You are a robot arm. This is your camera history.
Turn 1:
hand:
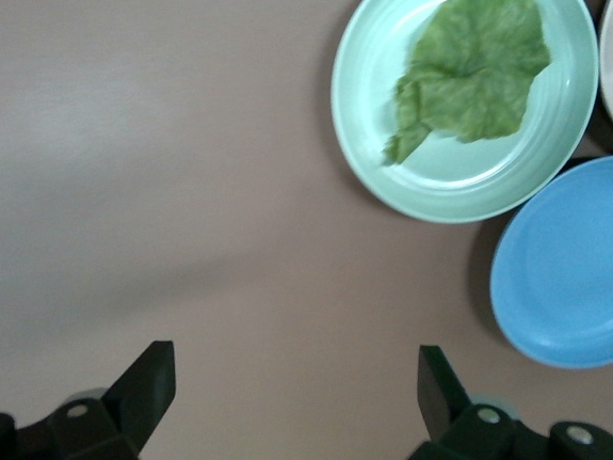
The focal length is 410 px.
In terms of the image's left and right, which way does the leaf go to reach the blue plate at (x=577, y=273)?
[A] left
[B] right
B
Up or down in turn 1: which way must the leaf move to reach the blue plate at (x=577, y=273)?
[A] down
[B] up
A
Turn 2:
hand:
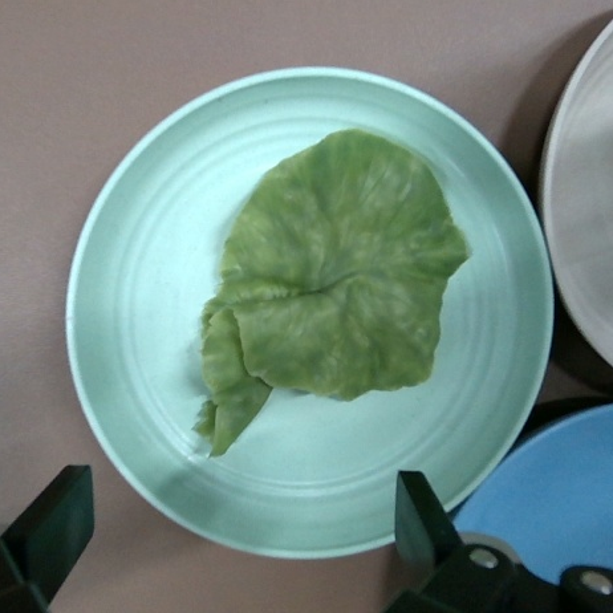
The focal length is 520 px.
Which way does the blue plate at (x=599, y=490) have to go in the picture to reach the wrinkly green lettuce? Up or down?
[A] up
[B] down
A
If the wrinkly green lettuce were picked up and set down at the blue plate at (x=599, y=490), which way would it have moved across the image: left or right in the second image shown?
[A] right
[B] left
A
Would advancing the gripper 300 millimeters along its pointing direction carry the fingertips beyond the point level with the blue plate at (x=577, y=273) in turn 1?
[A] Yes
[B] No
A
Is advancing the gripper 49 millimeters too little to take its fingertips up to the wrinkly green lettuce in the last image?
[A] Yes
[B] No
A
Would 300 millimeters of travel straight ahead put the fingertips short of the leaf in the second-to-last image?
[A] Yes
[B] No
B
